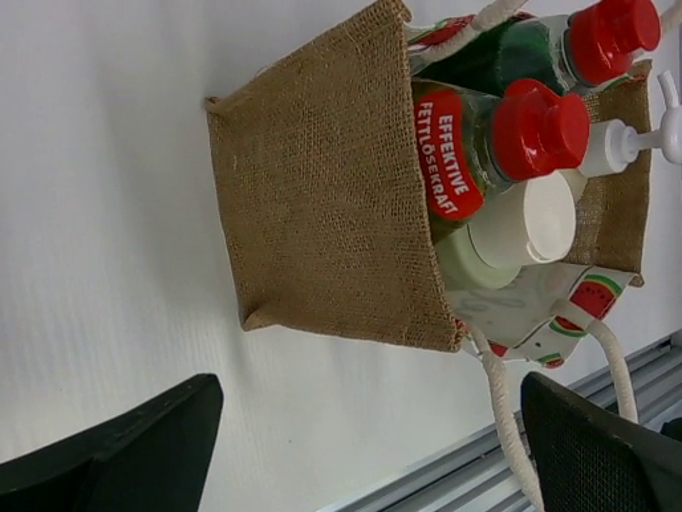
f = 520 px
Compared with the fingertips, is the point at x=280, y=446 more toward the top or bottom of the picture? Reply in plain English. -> The point at x=280, y=446 is closer to the bottom edge than the fingertips.
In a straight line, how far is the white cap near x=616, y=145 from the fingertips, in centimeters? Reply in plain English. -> About 23.1 cm.
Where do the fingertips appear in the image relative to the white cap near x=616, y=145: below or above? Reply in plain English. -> In the image, the fingertips are below the white cap near x=616, y=145.
